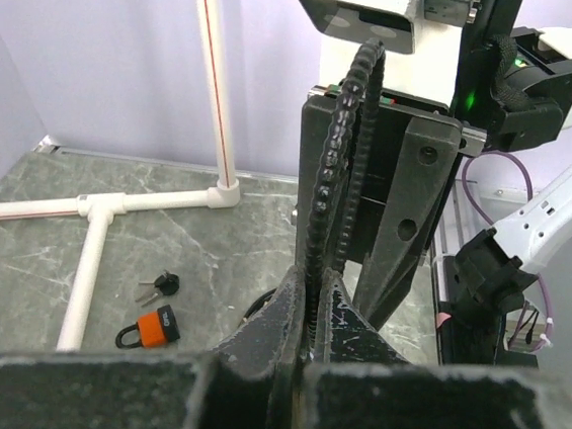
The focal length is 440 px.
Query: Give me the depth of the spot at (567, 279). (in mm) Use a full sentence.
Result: The estimated depth of the spot at (567, 279) from the camera is 628 millimeters.
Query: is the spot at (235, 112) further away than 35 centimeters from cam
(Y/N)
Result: Y.
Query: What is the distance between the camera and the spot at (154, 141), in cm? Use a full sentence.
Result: The distance from the camera to the spot at (154, 141) is 83.7 centimeters.
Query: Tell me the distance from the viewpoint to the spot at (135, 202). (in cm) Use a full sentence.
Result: The spot at (135, 202) lies at roughly 70.8 centimeters from the camera.
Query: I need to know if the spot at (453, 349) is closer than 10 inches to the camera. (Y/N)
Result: N.
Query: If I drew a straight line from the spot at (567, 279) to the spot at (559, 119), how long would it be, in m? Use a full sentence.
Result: In the real scene, the spot at (567, 279) and the spot at (559, 119) are separated by 0.482 meters, point to point.
